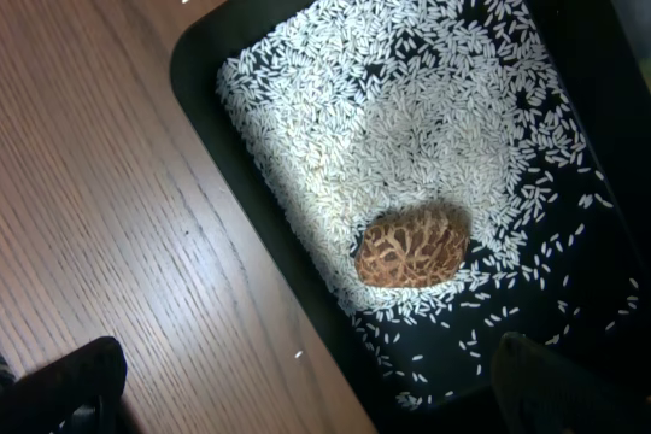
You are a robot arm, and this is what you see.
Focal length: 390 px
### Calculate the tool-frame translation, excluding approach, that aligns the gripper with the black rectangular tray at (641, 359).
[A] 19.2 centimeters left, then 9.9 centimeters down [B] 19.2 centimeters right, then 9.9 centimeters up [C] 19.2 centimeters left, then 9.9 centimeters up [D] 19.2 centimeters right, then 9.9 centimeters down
[D]

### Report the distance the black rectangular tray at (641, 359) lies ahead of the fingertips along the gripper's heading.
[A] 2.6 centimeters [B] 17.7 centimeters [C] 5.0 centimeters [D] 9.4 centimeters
[D]

